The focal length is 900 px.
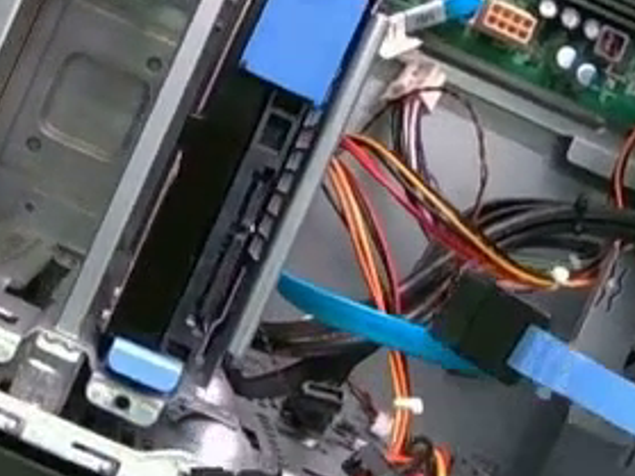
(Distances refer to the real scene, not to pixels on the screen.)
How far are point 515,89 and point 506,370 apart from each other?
0.23 meters

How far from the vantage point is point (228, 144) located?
0.681ft

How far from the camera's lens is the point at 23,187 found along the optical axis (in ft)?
1.13

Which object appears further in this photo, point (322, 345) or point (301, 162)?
point (322, 345)

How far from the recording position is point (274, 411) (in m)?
0.31

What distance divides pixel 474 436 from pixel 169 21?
20.8 centimetres

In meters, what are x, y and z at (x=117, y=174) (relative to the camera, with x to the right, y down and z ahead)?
(-0.080, -0.025, 0.352)

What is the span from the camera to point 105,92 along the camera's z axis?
0.35 m

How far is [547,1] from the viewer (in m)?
0.35

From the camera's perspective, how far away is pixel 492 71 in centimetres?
36.7

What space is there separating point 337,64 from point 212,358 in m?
0.07

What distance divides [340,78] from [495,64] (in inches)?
6.23

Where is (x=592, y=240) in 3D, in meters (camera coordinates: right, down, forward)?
(0.100, 0.000, 0.353)

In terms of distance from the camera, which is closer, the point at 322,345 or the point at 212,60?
the point at 212,60

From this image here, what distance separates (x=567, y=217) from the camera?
1.075ft

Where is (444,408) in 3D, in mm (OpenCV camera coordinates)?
(50, 69, 385)

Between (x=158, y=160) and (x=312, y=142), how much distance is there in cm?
3.8

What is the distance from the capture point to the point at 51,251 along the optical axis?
1.055 ft

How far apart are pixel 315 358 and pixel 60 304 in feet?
0.36

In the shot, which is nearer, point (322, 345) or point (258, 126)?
point (258, 126)

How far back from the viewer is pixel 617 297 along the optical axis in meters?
0.33
